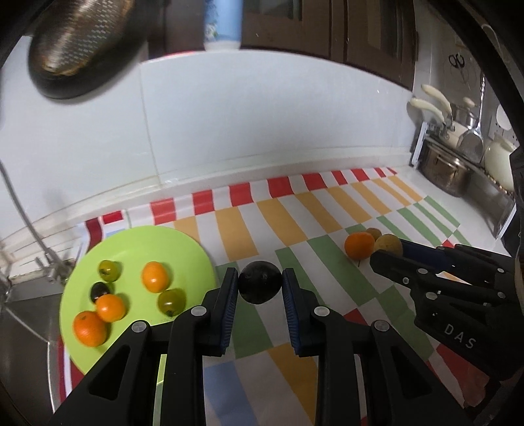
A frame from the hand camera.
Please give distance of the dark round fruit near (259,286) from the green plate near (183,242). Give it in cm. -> 16.2 cm
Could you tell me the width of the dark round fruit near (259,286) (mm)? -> 28 mm
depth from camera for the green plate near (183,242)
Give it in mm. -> 241 mm
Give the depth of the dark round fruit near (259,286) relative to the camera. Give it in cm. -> 11.1 cm
